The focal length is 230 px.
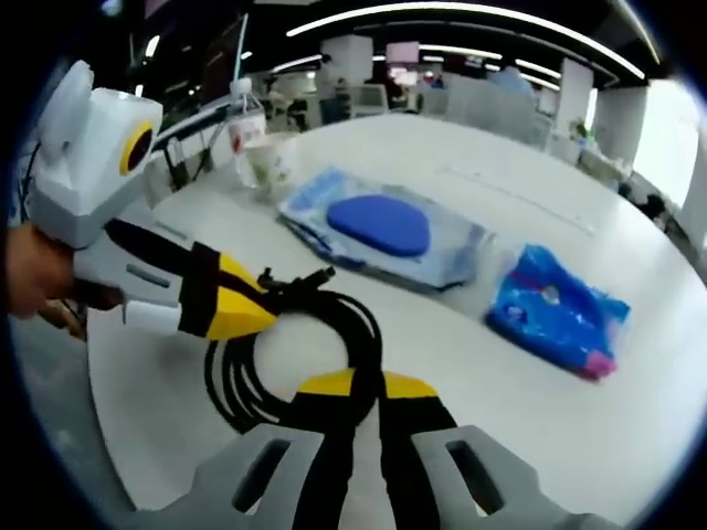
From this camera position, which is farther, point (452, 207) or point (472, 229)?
point (452, 207)

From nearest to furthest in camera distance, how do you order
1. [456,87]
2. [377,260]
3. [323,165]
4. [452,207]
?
[377,260] → [452,207] → [323,165] → [456,87]

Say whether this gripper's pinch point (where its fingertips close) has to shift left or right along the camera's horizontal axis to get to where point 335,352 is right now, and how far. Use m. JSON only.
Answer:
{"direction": "left", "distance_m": 0.030}

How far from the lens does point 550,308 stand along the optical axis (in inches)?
5.46

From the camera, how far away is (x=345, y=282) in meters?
0.18

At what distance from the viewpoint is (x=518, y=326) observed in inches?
5.33

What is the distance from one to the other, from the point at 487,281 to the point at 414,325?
81mm

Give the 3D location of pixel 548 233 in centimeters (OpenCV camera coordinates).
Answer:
(24.0, -4.6, 23.3)

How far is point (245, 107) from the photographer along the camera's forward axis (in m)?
0.24

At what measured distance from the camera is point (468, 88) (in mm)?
798

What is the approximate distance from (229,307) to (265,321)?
2.9 centimetres

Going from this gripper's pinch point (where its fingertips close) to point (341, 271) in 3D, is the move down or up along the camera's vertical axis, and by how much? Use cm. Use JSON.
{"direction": "up", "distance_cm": 5.4}

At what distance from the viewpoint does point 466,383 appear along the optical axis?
0.12m

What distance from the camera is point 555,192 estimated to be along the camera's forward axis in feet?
1.09

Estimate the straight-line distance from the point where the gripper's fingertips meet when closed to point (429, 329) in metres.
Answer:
0.04

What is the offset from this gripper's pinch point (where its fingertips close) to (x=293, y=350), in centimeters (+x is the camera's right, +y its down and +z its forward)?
(-5.8, -0.2, 1.5)

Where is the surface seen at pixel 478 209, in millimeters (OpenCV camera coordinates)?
(146, -76, 266)

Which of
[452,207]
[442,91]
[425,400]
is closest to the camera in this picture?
[425,400]

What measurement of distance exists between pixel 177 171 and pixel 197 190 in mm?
1287

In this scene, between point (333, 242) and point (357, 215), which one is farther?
point (357, 215)

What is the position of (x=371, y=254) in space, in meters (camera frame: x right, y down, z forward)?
(0.007, -0.012, 0.198)

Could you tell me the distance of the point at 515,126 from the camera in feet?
2.53

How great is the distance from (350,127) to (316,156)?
294 mm

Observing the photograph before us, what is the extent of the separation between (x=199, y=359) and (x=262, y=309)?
7.1 centimetres

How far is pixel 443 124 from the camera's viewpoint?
2.349 feet

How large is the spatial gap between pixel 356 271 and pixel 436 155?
0.35 meters

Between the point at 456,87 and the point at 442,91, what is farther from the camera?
the point at 442,91
